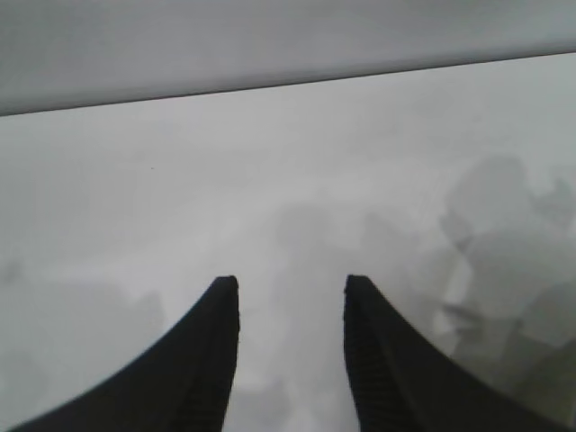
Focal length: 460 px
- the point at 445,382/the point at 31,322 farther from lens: point at 31,322
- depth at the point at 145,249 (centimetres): 25.5
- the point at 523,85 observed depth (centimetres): 41.2
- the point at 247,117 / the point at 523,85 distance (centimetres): 26.0
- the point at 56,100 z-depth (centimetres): 26.7
